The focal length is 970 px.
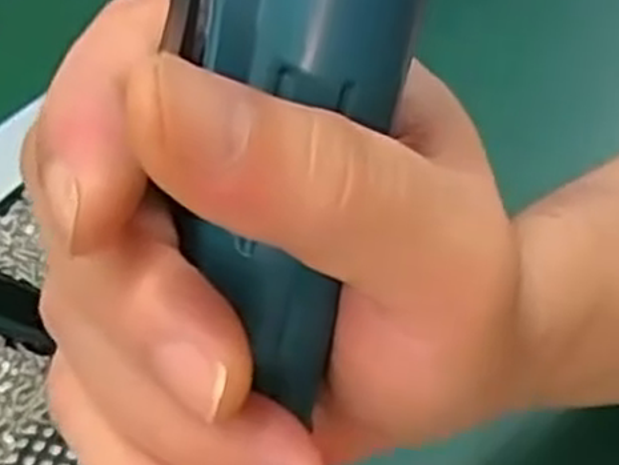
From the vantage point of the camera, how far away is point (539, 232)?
23.7 centimetres

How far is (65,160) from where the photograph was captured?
0.483 feet

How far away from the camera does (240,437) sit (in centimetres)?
16.7

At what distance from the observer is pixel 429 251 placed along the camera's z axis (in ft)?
0.50

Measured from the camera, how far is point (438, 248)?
0.15 meters

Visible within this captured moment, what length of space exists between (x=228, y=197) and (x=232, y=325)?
0.099ft

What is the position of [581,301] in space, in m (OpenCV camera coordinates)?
(0.066, 0.017, 0.232)

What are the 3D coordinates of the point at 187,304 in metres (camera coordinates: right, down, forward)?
(-0.019, 0.011, 0.159)

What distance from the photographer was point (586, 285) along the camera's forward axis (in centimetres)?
23.6

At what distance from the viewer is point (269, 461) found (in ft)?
0.55

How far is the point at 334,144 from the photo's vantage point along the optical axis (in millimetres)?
144

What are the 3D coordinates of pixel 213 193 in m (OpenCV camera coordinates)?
(-0.013, -0.005, 0.137)

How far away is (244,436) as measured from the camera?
0.549 ft

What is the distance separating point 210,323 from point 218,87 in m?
0.04
